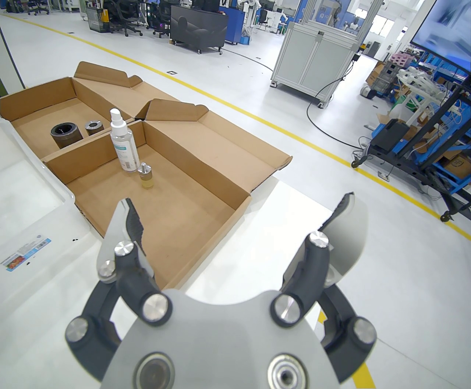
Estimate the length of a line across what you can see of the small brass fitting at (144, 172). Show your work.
Physical span: about 5.8 cm
Edges: (143, 162), (147, 188)
Apparent span = sqrt((147 - 143)^2 + (188 - 162)^2) = 26 px
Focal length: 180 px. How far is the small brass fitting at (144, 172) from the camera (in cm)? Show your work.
Depth = focal length * physical span / apparent span = 180 * 5.8 / 26 = 40.2 cm
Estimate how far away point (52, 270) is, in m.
0.261
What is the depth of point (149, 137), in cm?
44.6
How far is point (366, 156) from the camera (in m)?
1.623
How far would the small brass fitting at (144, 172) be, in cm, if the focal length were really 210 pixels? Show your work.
Depth = focal length * physical span / apparent span = 210 * 5.8 / 26 = 46.8 cm
